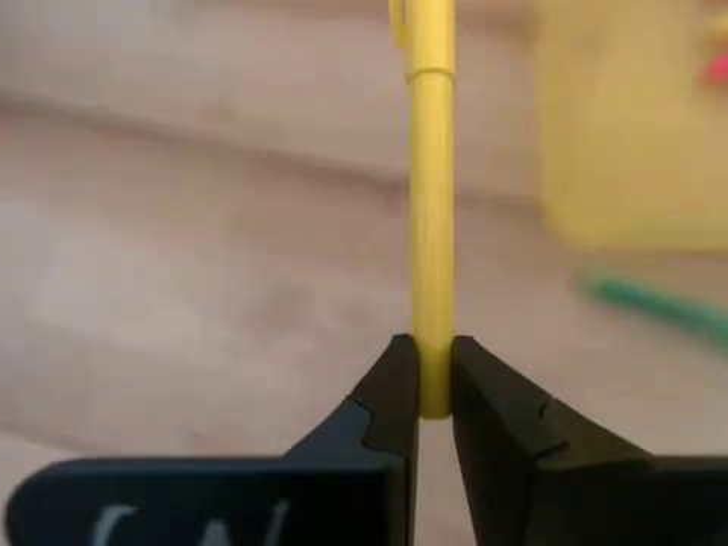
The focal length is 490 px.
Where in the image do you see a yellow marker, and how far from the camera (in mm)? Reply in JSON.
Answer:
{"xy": [431, 197], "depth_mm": 107}

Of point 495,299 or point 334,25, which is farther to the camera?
point 334,25

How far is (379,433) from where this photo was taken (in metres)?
0.064

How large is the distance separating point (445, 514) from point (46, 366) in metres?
0.175

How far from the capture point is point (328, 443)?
2.44 inches

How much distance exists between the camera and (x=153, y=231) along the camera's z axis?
216 millimetres

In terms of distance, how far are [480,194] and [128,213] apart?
0.152m

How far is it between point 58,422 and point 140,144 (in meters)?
0.123

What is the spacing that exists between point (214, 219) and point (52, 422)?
10.7 centimetres

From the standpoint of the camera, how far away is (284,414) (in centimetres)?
19.7

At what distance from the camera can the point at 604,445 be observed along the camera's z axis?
0.058 meters

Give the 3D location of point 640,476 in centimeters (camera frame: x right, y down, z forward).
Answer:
(2.1, 1.5, 3.5)

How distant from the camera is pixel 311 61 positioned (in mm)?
219

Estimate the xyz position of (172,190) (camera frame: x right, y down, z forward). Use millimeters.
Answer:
(-83, -36, 218)

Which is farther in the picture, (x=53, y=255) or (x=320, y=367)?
(x=53, y=255)

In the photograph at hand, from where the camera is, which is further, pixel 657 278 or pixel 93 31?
pixel 93 31

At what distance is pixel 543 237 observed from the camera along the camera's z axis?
19.3cm

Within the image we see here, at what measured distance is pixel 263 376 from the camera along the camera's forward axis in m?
0.200
